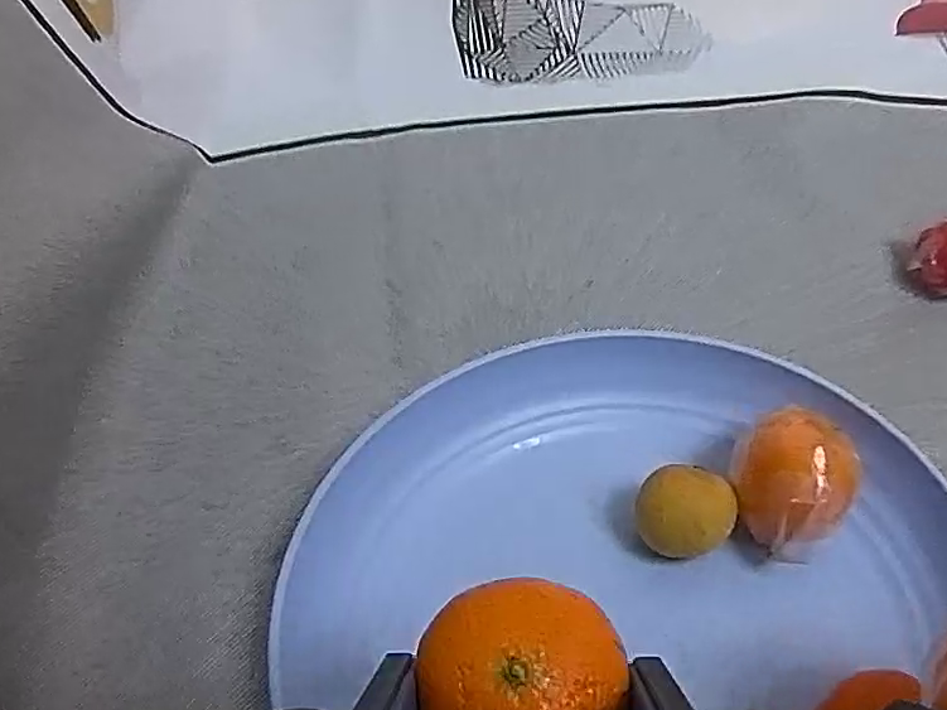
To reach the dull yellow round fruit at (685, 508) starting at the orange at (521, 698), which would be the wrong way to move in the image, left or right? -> Left
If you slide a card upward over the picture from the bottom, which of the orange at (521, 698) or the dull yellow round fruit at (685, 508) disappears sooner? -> The orange
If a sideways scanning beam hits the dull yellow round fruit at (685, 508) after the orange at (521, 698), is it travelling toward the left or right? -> Right
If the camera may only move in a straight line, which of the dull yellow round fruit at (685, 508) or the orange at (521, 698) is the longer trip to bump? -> The dull yellow round fruit
